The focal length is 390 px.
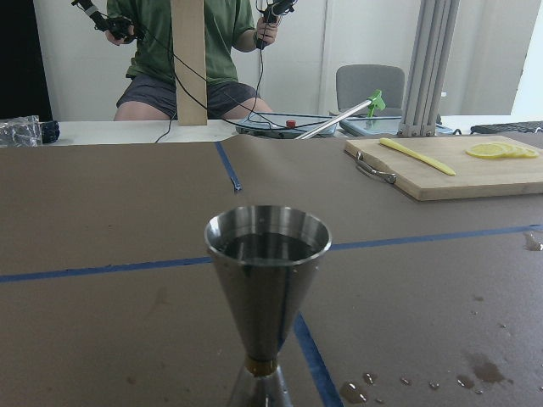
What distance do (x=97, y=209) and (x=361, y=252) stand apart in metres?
0.285

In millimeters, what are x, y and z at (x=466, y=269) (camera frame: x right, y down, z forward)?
(170, 56, 345)

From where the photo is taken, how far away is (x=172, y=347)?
25.0 cm

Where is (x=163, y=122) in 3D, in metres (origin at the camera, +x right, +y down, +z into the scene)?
(-0.361, -0.277, 1.312)

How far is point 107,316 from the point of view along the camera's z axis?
0.899 feet

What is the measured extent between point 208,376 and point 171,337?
0.042 metres

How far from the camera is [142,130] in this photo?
120.7cm

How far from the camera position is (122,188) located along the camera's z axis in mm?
493

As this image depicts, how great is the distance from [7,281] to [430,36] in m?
0.730

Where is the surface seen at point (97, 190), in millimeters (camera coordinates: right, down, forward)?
(-215, -19, 485)

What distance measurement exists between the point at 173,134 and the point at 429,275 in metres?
0.984

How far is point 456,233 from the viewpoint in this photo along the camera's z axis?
0.408m

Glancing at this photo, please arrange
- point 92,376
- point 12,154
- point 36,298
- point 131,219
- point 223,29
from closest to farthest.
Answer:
point 92,376
point 36,298
point 131,219
point 12,154
point 223,29

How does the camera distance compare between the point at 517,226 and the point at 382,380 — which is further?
the point at 517,226

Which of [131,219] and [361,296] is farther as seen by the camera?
[131,219]

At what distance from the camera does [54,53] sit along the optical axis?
2156mm

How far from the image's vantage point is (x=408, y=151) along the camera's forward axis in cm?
61.2

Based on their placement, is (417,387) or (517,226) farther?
(517,226)

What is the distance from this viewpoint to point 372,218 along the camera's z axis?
434 millimetres

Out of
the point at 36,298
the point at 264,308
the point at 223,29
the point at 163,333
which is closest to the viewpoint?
the point at 264,308

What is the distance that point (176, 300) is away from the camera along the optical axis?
0.293 meters

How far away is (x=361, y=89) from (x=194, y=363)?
2.398m

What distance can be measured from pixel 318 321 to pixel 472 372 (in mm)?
98
